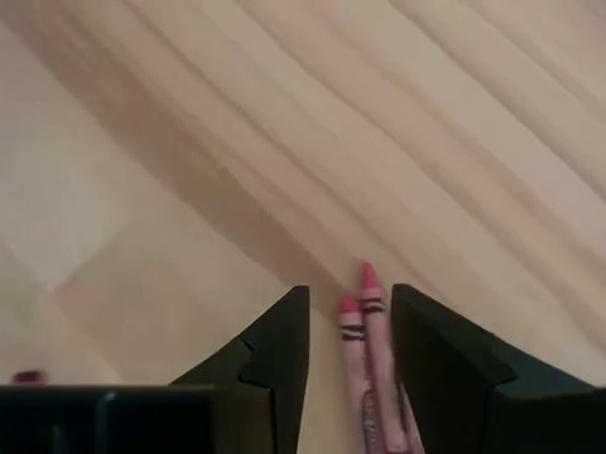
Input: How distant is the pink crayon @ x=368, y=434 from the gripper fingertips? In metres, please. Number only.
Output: 0.08
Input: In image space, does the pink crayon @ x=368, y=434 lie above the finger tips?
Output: no
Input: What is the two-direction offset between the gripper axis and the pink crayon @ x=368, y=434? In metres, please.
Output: right: 0.01 / down: 0.08
